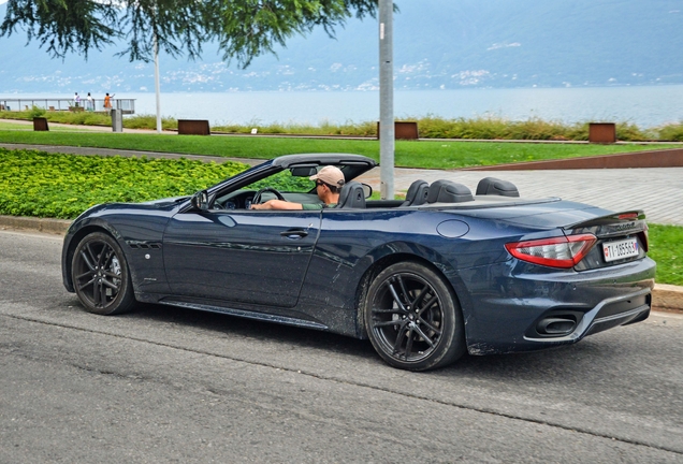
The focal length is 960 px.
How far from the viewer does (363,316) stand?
611cm

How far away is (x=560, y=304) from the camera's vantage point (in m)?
5.43

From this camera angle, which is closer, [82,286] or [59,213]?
[82,286]

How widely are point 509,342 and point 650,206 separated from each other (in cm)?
879

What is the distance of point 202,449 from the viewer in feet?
15.0

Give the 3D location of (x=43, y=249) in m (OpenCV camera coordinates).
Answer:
(-3.44, 0.20, 11.07)

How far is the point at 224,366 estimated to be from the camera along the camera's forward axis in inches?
238

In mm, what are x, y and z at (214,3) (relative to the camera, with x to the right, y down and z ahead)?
(-2859, -5127, 21516)

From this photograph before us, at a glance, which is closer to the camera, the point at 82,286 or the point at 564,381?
the point at 564,381

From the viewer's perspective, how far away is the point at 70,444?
15.3ft

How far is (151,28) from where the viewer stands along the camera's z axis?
2342 cm

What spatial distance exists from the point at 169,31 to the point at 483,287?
754 inches

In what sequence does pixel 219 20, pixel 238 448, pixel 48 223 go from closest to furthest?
pixel 238 448 → pixel 48 223 → pixel 219 20

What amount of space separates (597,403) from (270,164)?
8.76 ft

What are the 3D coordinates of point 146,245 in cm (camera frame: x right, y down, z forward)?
(-144, 10, 709)

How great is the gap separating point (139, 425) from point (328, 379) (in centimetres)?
128

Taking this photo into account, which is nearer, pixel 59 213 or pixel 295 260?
pixel 295 260

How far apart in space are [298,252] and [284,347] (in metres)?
0.72

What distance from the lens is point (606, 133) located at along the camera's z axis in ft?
94.7

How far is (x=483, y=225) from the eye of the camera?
5648mm

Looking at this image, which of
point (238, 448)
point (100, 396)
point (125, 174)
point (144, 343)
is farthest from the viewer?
point (125, 174)

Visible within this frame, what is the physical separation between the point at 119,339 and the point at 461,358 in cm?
239

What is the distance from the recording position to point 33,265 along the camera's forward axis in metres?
9.88
